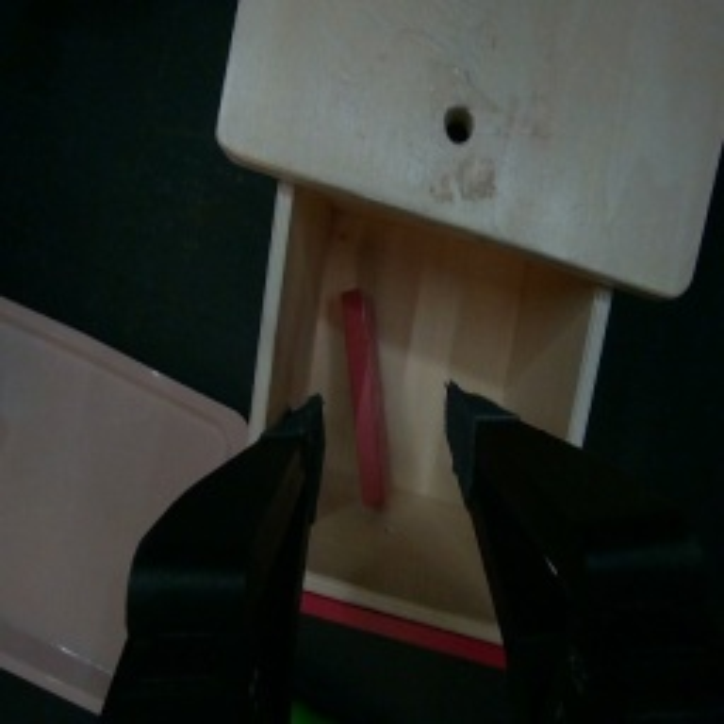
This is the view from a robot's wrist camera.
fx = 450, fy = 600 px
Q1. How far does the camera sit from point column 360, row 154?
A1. 132 millimetres

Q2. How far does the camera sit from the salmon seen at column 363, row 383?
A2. 223 millimetres

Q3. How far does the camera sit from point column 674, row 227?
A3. 128 millimetres

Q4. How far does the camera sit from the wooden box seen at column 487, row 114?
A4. 129 millimetres

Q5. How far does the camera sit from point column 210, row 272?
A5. 244 millimetres

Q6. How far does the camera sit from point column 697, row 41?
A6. 126 millimetres

